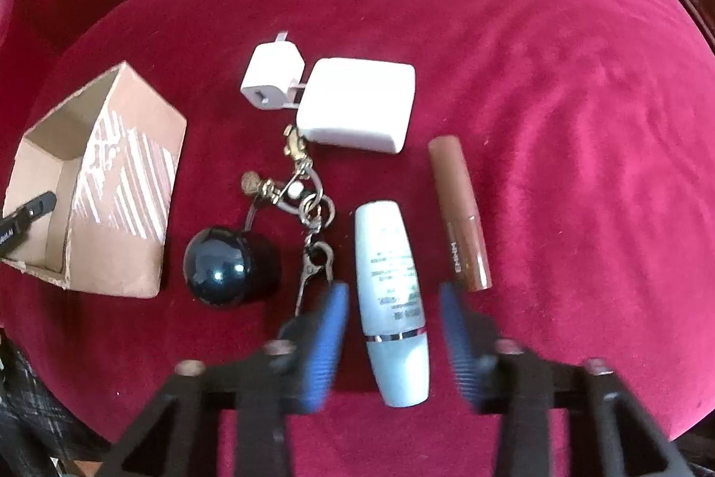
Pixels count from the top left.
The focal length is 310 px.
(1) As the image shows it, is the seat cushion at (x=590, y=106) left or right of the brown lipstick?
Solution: Right
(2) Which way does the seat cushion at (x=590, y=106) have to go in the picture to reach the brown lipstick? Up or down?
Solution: Down
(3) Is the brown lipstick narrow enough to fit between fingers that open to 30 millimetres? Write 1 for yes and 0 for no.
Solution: 1
